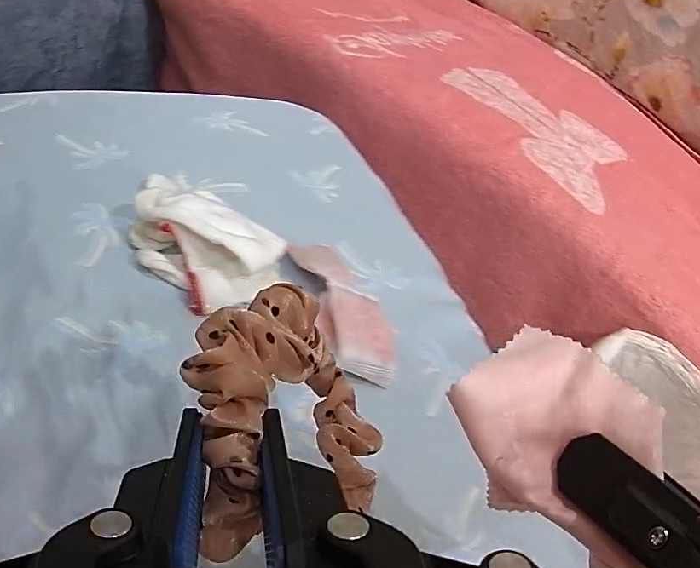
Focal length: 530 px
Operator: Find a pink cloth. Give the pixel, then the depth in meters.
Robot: (557, 408), 0.139 meters
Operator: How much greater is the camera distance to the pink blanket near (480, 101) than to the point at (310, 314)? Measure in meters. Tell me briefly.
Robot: Around 0.377 meters deeper.
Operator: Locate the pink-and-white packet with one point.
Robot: (356, 323)
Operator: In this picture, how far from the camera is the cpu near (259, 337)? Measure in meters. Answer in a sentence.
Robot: I can't spot any cpu.
